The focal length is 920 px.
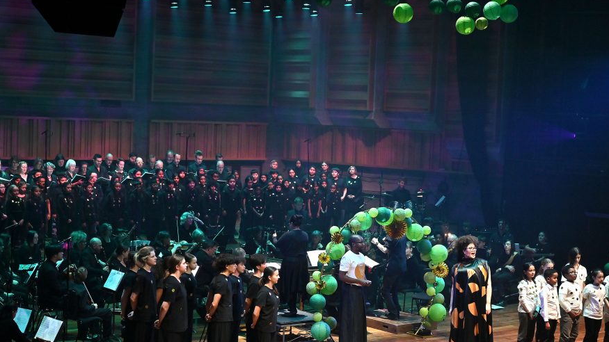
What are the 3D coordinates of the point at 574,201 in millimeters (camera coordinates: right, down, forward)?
(5586, 641, 18877)

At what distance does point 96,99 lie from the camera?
869 inches

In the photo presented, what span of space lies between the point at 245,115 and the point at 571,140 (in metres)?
8.83

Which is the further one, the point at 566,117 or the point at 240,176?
the point at 240,176

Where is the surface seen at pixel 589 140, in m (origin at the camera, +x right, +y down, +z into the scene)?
(5.85, -0.64, 18.75)

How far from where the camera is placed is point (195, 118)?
23.4 meters

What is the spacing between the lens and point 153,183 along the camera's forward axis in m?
17.4

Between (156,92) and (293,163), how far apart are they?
13.6 ft

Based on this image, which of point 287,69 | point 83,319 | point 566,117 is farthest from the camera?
point 287,69

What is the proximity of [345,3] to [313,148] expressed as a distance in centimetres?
430

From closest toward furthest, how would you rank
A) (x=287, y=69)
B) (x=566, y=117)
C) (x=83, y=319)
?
(x=83, y=319)
(x=566, y=117)
(x=287, y=69)

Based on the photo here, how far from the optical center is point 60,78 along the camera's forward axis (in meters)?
21.5

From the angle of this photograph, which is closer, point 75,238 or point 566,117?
point 75,238

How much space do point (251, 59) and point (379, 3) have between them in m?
3.88

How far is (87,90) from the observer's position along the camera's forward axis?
71.9 feet

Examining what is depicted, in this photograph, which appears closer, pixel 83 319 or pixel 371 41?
pixel 83 319

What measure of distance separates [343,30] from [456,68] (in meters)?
3.50

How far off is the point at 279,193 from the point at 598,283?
875 cm

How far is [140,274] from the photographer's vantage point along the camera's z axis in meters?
9.69

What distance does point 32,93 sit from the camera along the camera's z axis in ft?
69.4

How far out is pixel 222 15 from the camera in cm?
2327

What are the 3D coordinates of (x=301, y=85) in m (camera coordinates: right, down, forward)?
(-0.09, -2.22, 23.67)

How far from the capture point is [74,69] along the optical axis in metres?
21.7
